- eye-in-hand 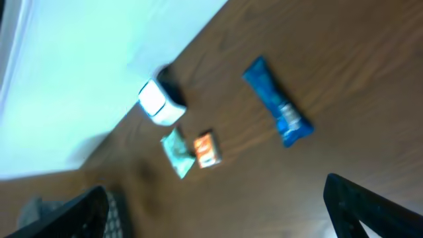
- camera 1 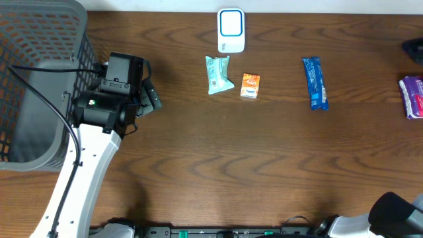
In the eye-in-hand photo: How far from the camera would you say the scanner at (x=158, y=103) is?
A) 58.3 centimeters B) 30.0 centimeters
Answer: A
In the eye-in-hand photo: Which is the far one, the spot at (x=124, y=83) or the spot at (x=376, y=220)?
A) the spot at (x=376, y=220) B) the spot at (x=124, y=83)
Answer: B
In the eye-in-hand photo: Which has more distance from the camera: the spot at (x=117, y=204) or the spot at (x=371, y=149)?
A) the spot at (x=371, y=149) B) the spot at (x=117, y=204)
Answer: B
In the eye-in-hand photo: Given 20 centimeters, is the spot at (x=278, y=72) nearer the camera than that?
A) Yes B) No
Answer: B
